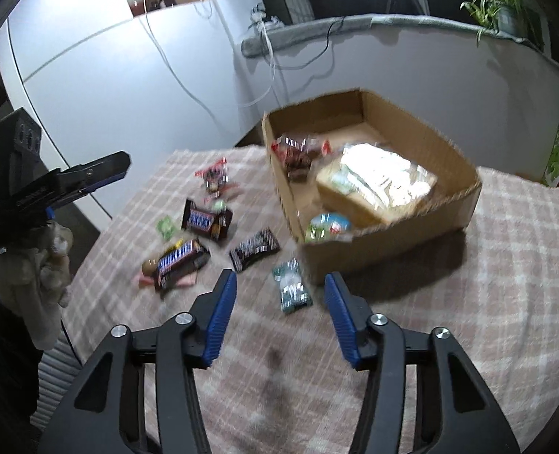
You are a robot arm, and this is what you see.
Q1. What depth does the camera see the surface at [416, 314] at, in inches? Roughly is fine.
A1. 6 inches

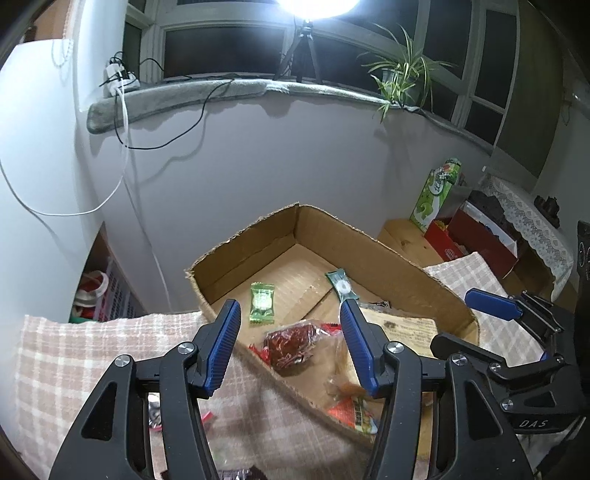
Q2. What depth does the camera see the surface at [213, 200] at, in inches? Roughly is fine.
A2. 22 inches

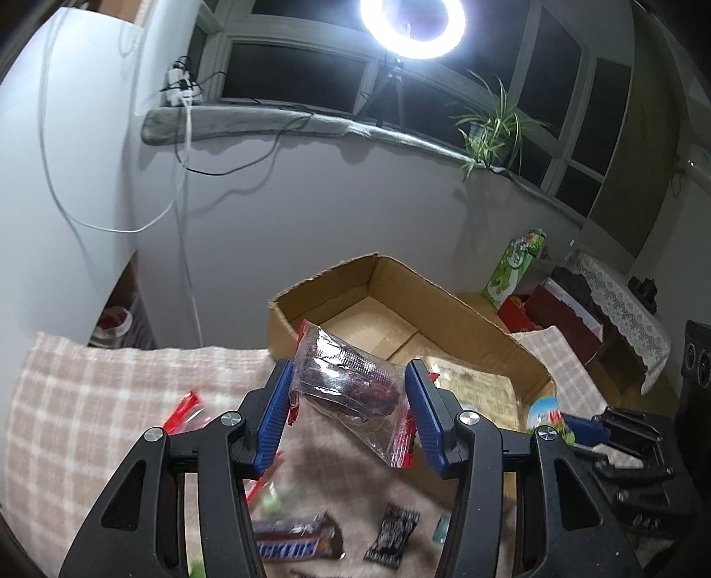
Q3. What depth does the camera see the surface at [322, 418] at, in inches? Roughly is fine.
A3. 8 inches

